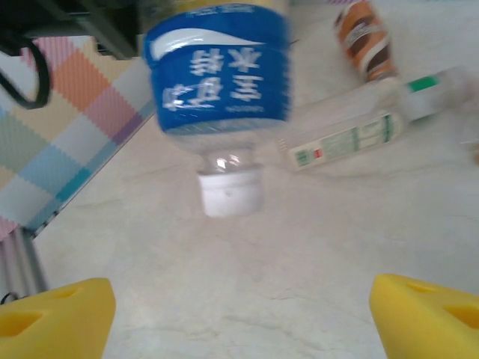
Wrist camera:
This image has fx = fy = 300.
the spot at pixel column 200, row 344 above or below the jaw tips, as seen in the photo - Below.
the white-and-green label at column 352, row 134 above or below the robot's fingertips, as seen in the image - Above.
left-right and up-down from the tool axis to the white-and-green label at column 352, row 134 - 120 mm to the right, then 21 mm down.
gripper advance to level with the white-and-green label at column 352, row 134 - 231 mm.
